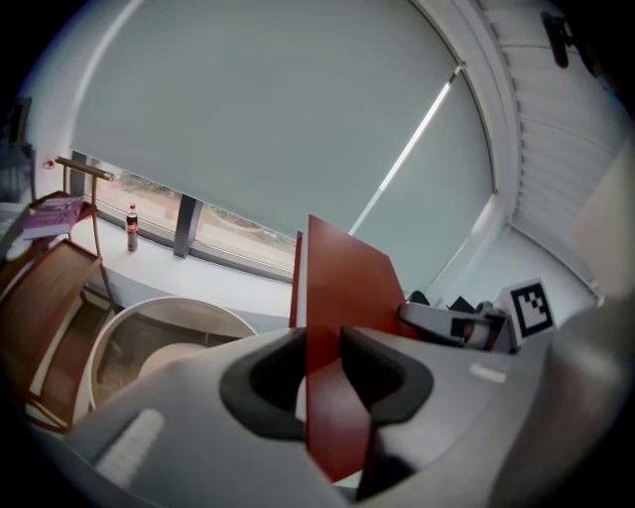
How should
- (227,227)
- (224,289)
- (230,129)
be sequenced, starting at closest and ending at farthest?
1. (230,129)
2. (224,289)
3. (227,227)

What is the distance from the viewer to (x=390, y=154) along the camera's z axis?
67.1cm

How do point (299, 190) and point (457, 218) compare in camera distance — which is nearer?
point (299, 190)

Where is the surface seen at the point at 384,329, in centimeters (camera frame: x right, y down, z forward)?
(6.3, 7.7, 13.5)

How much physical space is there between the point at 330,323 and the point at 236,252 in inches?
37.13

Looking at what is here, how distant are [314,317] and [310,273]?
36mm

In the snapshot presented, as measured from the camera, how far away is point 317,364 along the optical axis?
96mm

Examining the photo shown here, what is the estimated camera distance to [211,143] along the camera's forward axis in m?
0.418

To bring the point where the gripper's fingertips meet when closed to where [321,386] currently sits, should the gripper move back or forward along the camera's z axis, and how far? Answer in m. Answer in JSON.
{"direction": "back", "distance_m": 0.022}

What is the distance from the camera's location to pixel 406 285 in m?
1.530

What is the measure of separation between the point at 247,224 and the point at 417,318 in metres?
0.901

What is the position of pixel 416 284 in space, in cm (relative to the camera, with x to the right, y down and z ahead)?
(113.9, 36.5, 162.4)

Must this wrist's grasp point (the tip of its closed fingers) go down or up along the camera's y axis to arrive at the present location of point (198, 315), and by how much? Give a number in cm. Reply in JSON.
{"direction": "down", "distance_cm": 19.6}

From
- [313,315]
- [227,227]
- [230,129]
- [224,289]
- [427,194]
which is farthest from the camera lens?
[427,194]

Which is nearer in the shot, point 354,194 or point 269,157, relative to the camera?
point 269,157

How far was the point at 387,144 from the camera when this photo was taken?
63.6 cm

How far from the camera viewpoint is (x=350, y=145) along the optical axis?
0.596m

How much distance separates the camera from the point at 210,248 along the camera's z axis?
2.485 feet

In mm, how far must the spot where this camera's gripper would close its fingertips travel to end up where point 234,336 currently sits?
631

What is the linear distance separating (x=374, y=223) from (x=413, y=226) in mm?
401

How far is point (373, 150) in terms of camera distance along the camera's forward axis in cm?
63.7

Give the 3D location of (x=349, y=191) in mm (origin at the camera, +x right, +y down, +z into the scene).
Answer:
(141, -319, 726)

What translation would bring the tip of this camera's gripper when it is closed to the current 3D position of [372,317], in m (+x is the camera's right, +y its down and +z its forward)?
(0.041, 0.008, 0.026)

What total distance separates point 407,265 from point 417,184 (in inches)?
29.93

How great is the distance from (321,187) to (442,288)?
2074 mm

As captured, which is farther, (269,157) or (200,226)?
(200,226)

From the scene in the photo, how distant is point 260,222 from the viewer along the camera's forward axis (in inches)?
26.00
